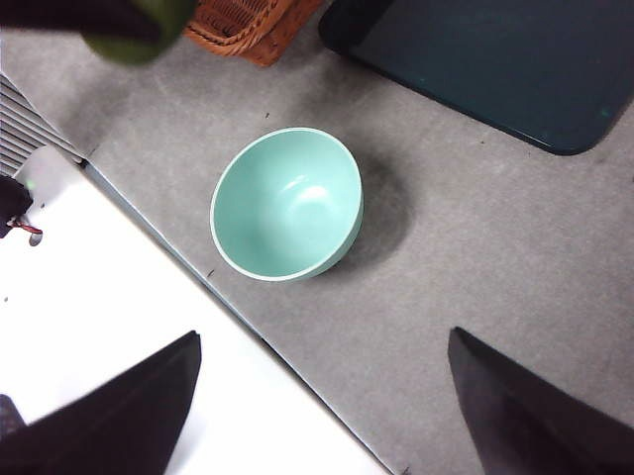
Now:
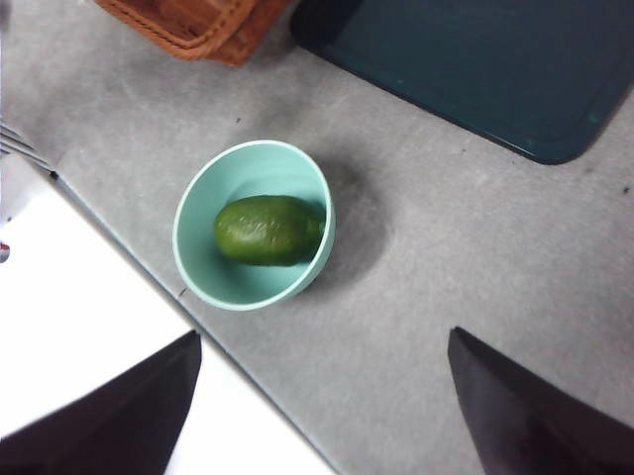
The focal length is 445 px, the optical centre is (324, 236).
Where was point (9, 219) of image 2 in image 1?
[42, 205]
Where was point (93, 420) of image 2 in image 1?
on the gripper
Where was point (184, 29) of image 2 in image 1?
[218, 31]
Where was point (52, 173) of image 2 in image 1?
[83, 162]
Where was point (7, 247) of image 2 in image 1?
[40, 232]
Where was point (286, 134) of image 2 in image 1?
[313, 127]
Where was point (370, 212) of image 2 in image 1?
[393, 199]
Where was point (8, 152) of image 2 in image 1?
[43, 144]
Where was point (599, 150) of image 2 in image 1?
[610, 142]
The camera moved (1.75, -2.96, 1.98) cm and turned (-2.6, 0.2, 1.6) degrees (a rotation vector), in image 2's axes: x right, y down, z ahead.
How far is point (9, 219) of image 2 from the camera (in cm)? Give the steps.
Same point in image 1: (42, 205)
Lens distortion: small
With the camera's turn undone = (42, 205) rotated by (2.6, -0.2, -1.6) degrees = (38, 193)
Disparity in x = 38 - 9 = 29 px
Pixels from centre = 38 - 324 = -286 px
Depth = (focal length · move right - pixels from centre · move ahead) / disparity = (445 · 1.75 - (-286) · 1.98) / 29 = (778.75 - (-566.28)) / 29 = 1345.03 / 29 = 46.4 cm
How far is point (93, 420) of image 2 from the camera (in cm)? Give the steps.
Same point in image 1: it moves with the camera, so can't triangulate
Depth ≈ 7.8 cm
